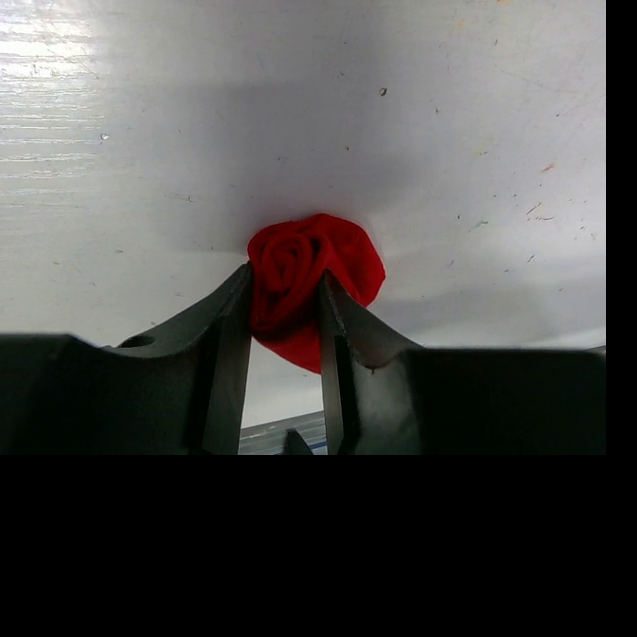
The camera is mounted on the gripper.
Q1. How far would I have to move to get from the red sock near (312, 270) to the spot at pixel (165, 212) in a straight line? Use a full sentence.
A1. distance from the red sock near (312, 270) to the spot at pixel (165, 212) is roughly 58 millimeters

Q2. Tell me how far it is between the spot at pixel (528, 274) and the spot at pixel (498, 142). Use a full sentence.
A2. Going straight from the spot at pixel (528, 274) to the spot at pixel (498, 142) covers 133 millimeters.

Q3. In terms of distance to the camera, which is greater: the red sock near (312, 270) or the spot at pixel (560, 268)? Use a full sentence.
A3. Between the red sock near (312, 270) and the spot at pixel (560, 268), the one lying at greater depth is the spot at pixel (560, 268).

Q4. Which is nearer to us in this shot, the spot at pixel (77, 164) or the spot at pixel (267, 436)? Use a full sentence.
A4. Measured from the camera, the closer of the spot at pixel (77, 164) and the spot at pixel (267, 436) is the spot at pixel (77, 164).

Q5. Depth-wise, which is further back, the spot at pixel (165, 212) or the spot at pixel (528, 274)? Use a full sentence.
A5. Of the spot at pixel (165, 212) and the spot at pixel (528, 274), the one with the larger depth is the spot at pixel (528, 274).

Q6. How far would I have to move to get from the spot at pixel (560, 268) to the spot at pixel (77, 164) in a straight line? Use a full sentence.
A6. distance from the spot at pixel (560, 268) to the spot at pixel (77, 164) is roughly 287 millimeters

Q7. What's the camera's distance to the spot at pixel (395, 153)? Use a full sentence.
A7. In camera coordinates, the spot at pixel (395, 153) has a depth of 143 millimeters.

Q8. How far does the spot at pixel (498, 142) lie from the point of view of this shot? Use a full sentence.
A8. The distance between the lens and the spot at pixel (498, 142) is 153 millimeters.

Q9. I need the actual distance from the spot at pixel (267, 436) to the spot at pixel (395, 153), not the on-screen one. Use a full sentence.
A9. The actual distance between the spot at pixel (267, 436) and the spot at pixel (395, 153) is close to 285 millimeters.

